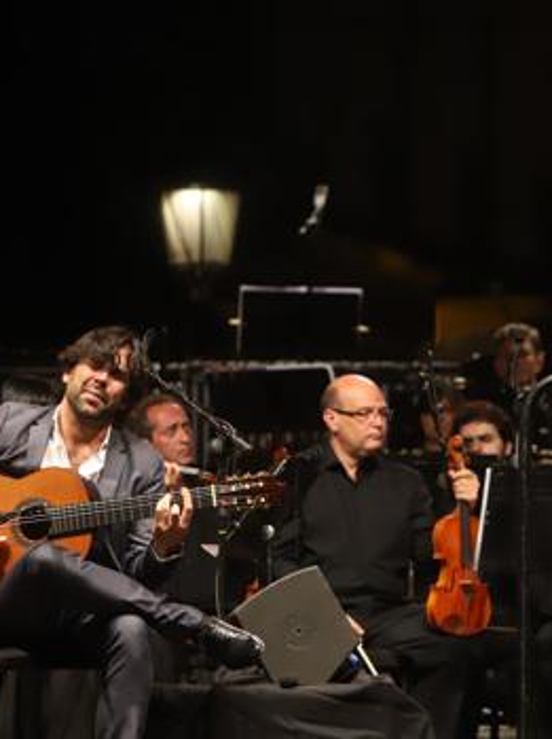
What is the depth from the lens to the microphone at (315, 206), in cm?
2246.9
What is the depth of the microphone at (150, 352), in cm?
1373.4
